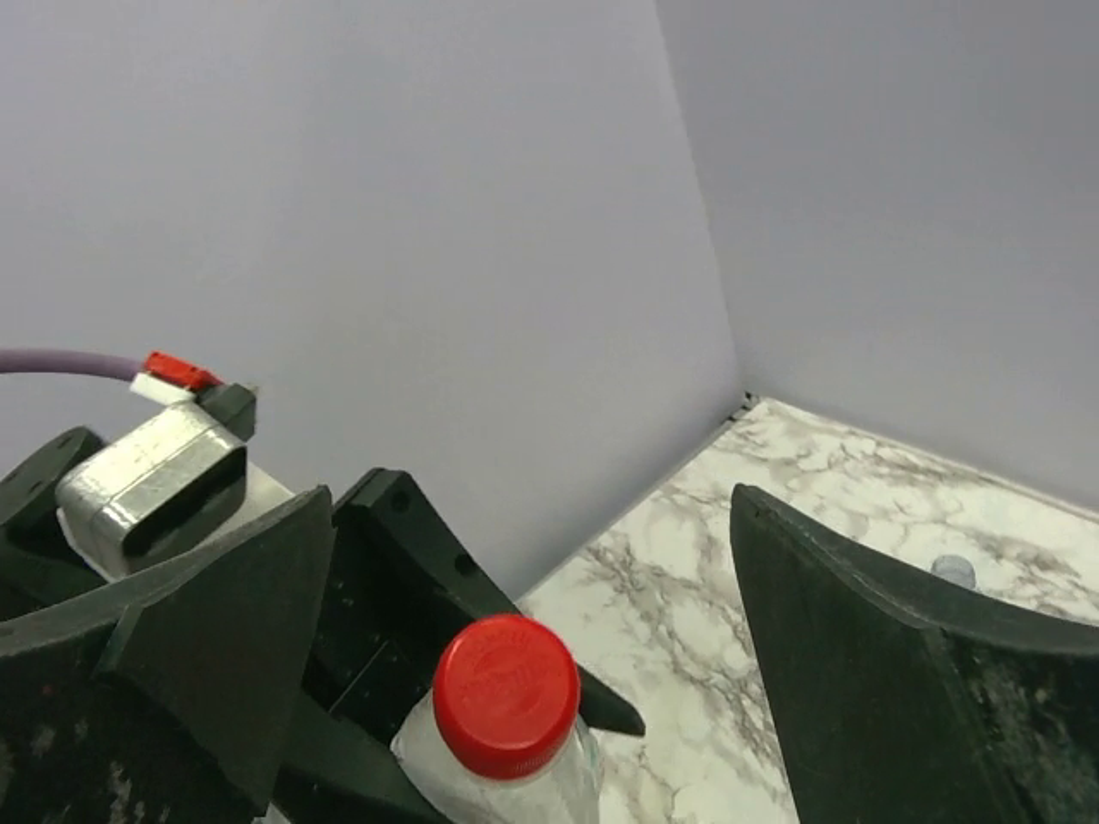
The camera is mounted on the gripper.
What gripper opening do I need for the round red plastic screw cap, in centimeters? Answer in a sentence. A gripper closing on the round red plastic screw cap needs an opening of about 3.1 cm.
